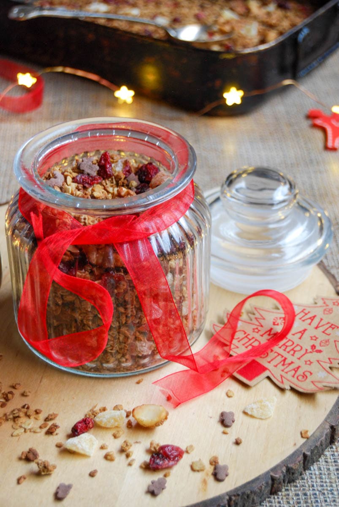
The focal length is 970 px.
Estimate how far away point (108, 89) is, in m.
0.851
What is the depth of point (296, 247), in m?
0.555
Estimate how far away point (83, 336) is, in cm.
47.1
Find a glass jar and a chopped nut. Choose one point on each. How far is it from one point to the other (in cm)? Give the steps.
Glass jar: at (105, 255), depth: about 46.0 cm
Chopped nut: at (150, 415), depth: about 46.5 cm
Offset in the image plane: about 7.9 cm
Depth offset = 46.5 - 46.0 = 0.5 cm
Distance = sqrt(offset in the image plane^2 + depth offset^2) = sqrt(7.9^2 + 0.5^2) = 7.9 cm
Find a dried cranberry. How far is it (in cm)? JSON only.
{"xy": [166, 456], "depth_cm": 44.7}
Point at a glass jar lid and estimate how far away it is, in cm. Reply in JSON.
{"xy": [264, 232], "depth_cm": 56.0}
